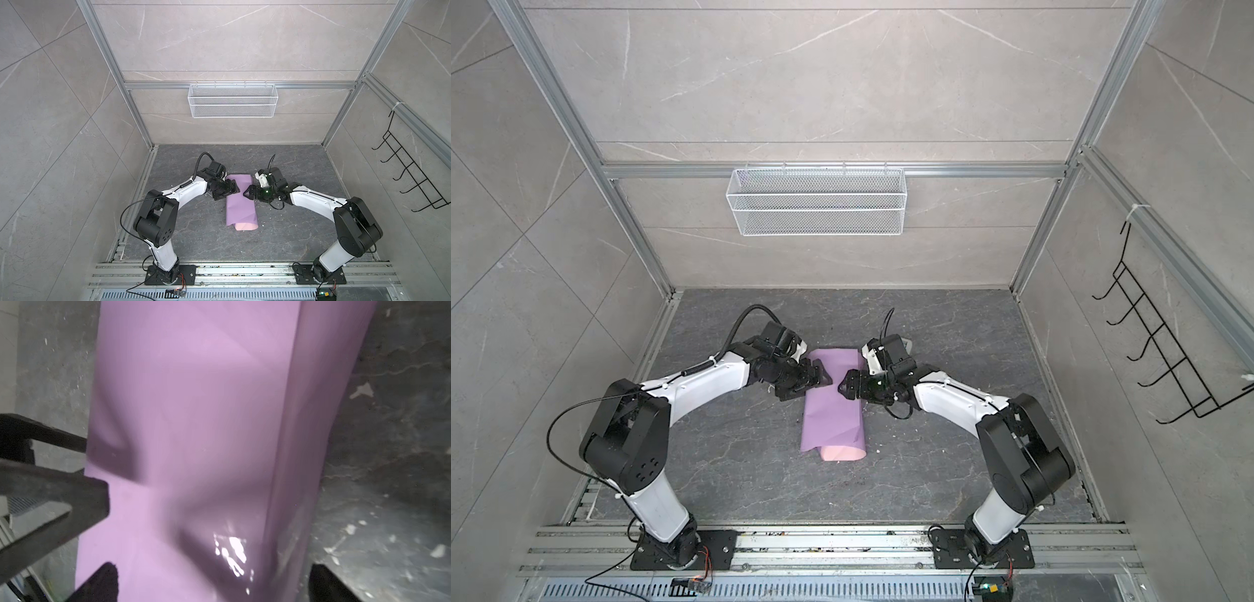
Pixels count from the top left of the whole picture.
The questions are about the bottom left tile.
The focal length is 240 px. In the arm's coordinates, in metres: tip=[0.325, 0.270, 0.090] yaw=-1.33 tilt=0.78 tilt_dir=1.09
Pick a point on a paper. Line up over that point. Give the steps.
Paper: at (202, 391)
Spot straight below the gripper: (214, 572)
Gap right in the image ~ -0.002 m
Gap up in the image ~ 0.067 m
Image right, in the arm's axes = (cos(yaw), sin(yaw)) = (cos(-1.33), sin(-1.33)) = (0.238, -0.971)
Image up, in the arm's axes = (-sin(yaw), cos(yaw)) = (0.971, 0.238)
Move = gap right * image right + gap up * image up = -0.002 * (0.238, -0.971) + 0.067 * (0.971, 0.238) = (0.065, 0.018) m
New position = tip + move = (0.325, 0.270) + (0.065, 0.018) = (0.390, 0.288) m
Distance to move = sqrt(0.065**2 + 0.018**2) = 0.067 m
Lined up before moving (within 0.02 m)? 0.067 >= 0.02, so no
